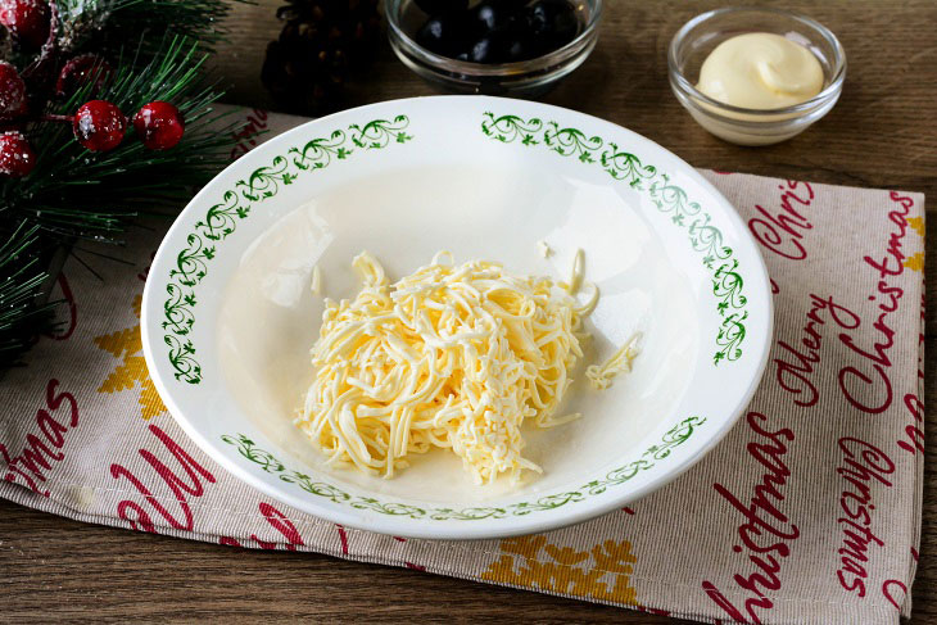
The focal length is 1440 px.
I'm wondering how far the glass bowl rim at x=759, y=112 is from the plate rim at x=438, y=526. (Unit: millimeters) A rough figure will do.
267 mm
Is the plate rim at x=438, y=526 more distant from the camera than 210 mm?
yes
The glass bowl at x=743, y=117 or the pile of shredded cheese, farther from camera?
the glass bowl
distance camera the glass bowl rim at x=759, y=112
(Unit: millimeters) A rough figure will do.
632 mm
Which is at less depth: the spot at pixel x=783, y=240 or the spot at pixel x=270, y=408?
the spot at pixel x=270, y=408
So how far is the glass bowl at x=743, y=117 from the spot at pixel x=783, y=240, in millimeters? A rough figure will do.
63 mm
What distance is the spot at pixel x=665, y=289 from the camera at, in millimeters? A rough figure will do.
554 mm
